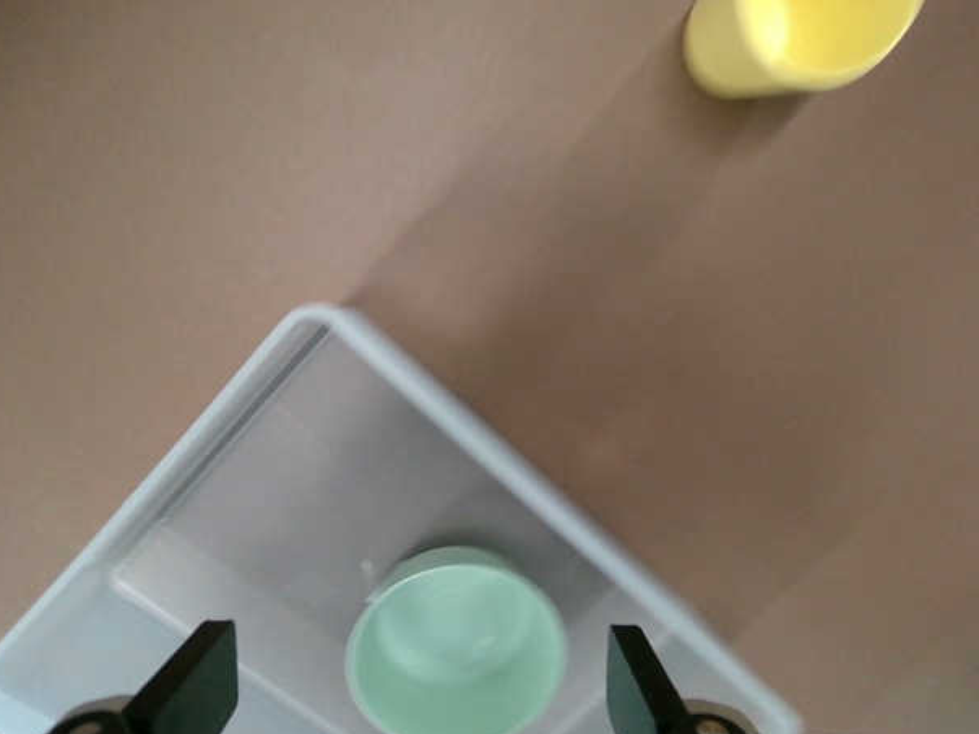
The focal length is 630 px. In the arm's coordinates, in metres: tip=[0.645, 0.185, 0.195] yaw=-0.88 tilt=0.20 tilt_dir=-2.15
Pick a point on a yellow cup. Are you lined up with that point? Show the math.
Yellow cup: pixel (746, 47)
Going straight down, the gripper lands at: (424, 410)
Offset right in the picture ≈ 0.146 m
Offset up in the picture ≈ 0.174 m
Picture right, in the arm's axes = (cos(yaw), sin(yaw)) = (cos(-0.88), sin(-0.88)) = (0.637, -0.771)
Picture up, in the arm's axes = (-sin(yaw), cos(yaw)) = (0.771, 0.637)
Move = offset right · picture right + offset up · picture up = 0.146 · (0.637, -0.771) + 0.174 · (0.771, 0.637) = (0.227, -0.002) m
New position = tip + move = (0.645, 0.185) + (0.227, -0.002) = (0.872, 0.183) m
Length of the move = √(0.227² + (-0.002)²) = 0.227 m
Lined up (within 0.02 m)? 0.227 ≥ 0.02, so no
